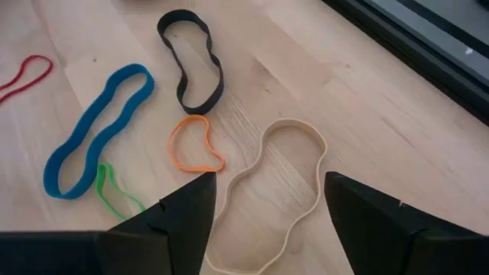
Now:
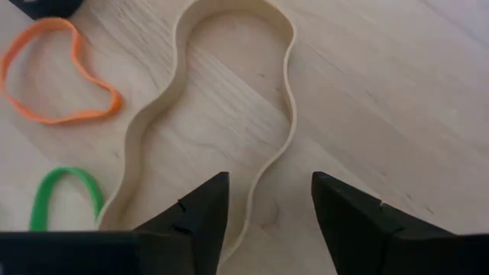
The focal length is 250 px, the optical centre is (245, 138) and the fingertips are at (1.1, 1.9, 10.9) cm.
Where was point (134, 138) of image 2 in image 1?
[230, 188]
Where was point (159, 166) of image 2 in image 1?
[239, 206]
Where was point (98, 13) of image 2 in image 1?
[221, 115]
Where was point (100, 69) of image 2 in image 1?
[216, 145]
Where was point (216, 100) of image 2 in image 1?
[277, 175]
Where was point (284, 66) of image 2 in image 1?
[317, 164]
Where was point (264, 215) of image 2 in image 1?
[295, 247]
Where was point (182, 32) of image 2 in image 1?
[265, 134]
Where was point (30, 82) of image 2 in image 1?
[179, 146]
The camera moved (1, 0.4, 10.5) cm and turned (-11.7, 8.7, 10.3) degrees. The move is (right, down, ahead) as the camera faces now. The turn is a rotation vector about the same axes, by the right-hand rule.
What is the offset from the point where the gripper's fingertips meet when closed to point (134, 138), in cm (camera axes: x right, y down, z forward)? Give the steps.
Match in image 1: (230, 188)
Lens distortion: small
With the camera's turn undone = (230, 188) rotated by (11.7, -8.7, -10.3) degrees = (197, 142)
Parallax in x = 197 - 134 = 63 px
Pixels from centre = 197 - 245 = -48 px
Depth = (focal length · move right - pixels from centre · move ahead) / parallax = (250 · 1 - (-48) · 10.5) / 63 = (250 - (-504)) / 63 = 754 / 63 = 12.0 cm
Right of the camera = (x - centre x) · depth / focal length = (134 - 245) · 12.0 / 250 = -5.3 cm
Down from the camera = (y - centre y) · depth / focal length = (138 - 138) · 12.0 / 250 = 0.0 cm
Offset = (right, down, depth) - fingertips = (-5.3, 0.0, 12.0) - (1.1, 1.9, 10.9) = (-6.4, -1.9, 1.1) cm
Between the fingers? no
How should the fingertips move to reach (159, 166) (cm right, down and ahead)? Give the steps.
Match in image 1: (239, 206)
Lens distortion: small
With the camera's turn undone = (239, 206) rotated by (11.7, -8.7, -10.3) degrees = (209, 157)
Parallax in x = 209 - 159 = 50 px
Pixels from centre = 209 - 245 = -36 px
Depth = (focal length · move right - pixels from centre · move ahead) / parallax = (250 · 1 - (-36) · 10.5) / 50 = (250 - (-378)) / 50 = 628 / 50 = 12.6 cm
Right of the camera = (x - centre x) · depth / focal length = (159 - 245) · 12.6 / 250 = -4.3 cm
Down from the camera = (y - centre y) · depth / focal length = (166 - 138) · 12.6 / 250 = 1.4 cm
Offset = (right, down, depth) - fingertips = (-4.3, 1.4, 12.6) - (1.1, 1.9, 10.9) = (-5.4, -0.5, 1.7) cm
Between the fingers? no
